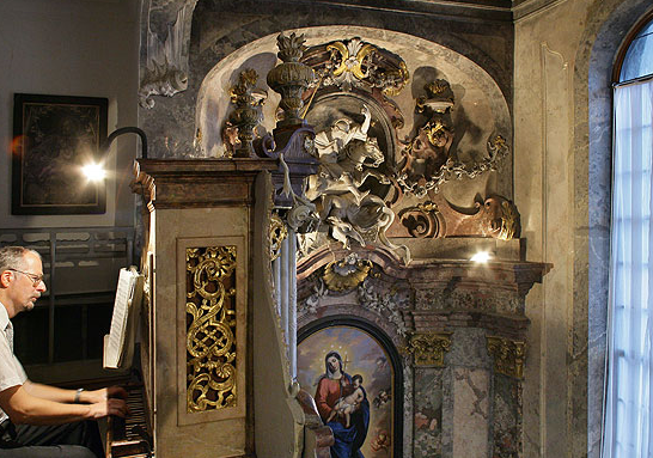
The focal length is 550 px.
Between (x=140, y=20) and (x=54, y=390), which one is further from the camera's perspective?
(x=140, y=20)

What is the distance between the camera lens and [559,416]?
4580mm

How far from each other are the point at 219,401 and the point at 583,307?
365cm

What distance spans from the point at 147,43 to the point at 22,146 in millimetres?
1862

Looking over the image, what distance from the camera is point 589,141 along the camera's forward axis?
4.40 meters

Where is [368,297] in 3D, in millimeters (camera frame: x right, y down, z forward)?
(407, 659, 5271)

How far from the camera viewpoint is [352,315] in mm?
5210

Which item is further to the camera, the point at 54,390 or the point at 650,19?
the point at 650,19

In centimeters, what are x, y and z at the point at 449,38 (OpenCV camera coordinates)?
(109, -169, 496)

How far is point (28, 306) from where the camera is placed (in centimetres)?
229

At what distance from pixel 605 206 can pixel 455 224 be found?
4.61ft

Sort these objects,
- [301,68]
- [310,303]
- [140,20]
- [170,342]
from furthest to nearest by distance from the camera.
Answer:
[310,303] > [140,20] > [301,68] > [170,342]

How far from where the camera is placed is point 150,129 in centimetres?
388

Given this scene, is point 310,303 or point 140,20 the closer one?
point 140,20

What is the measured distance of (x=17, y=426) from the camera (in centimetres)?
247

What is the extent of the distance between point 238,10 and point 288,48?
2.50 m

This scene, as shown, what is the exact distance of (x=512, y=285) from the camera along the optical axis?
4.83 meters

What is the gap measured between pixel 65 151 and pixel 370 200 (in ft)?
9.34

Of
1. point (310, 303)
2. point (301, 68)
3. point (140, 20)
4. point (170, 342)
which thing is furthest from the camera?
point (310, 303)

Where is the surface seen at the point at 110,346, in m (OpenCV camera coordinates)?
(-0.89, 0.48, 2.21)

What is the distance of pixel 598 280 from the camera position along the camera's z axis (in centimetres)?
436

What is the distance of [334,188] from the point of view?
476 centimetres

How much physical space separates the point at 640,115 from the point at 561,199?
0.84 m
